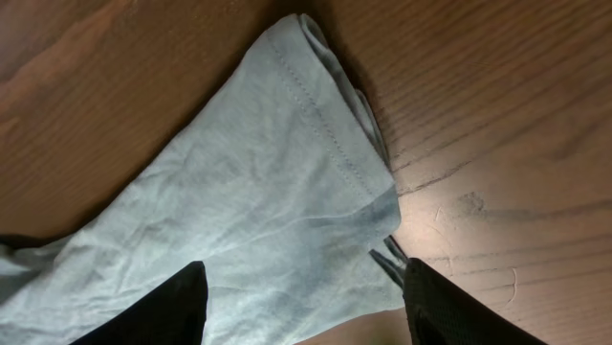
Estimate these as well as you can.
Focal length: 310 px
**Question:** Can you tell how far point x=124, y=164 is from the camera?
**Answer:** Maybe 8 inches.

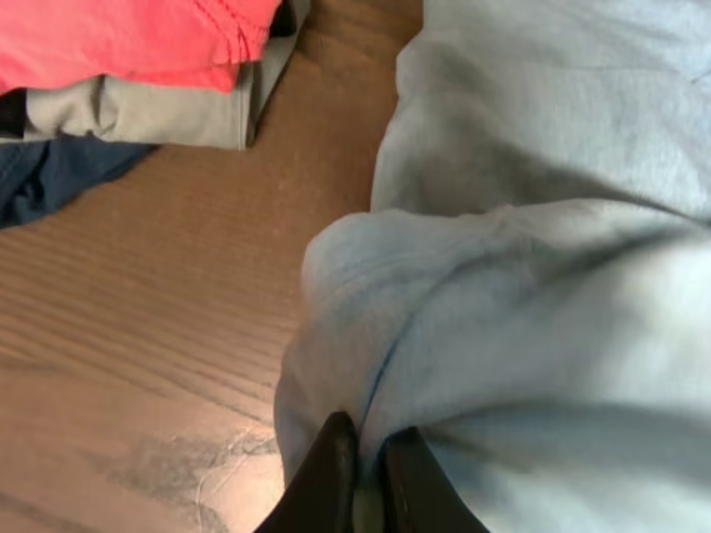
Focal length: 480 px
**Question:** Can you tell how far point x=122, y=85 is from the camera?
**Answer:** Maybe 8 inches.

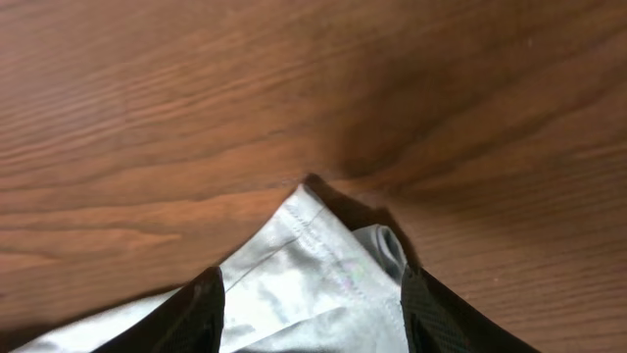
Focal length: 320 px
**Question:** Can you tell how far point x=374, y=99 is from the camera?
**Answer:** Maybe 7 inches.

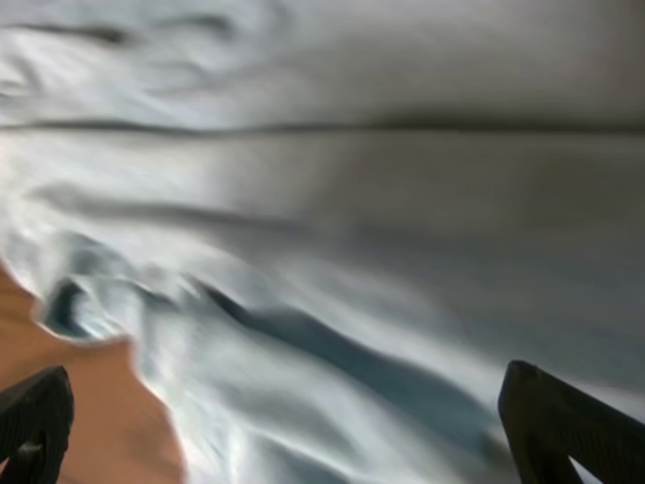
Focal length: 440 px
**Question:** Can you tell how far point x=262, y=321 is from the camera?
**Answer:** Maybe 6 inches.

